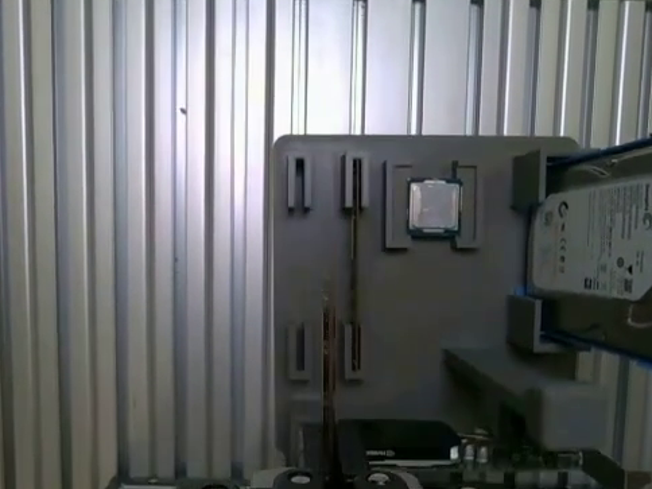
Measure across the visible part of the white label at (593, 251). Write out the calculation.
Physical size: about 5.9 cm
Edge pixels: (590, 294), (600, 183)
Size in pixels = sqrt((600 - 590)^2 + (294 - 183)^2) = 111 px
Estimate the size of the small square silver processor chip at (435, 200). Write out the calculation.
Physical size: about 3.5 cm
Edge pixels: (435, 179), (435, 235)
Size in pixels = 235 - 179 = 56 px
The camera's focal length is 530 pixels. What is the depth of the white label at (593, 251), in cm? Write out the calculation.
Distance = focal length * physical size / size in pixels = 530 * 5.9 / 111 = 28.2 cm
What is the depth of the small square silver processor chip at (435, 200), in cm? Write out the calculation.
Distance = focal length * physical size / size in pixels = 530 * 3.5 / 56 = 33.1 cm
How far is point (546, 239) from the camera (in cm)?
32.9
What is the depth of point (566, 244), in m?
0.31
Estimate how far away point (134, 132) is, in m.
0.35
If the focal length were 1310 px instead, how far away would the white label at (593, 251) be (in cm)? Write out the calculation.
Distance = focal length * physical size / size in pixels = 1310 * 5.9 / 111 = 69.6 cm
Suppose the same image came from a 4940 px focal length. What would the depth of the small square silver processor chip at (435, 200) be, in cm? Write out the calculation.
Distance = focal length * physical size / size in pixels = 4940 * 3.5 / 56 = 308.8 cm
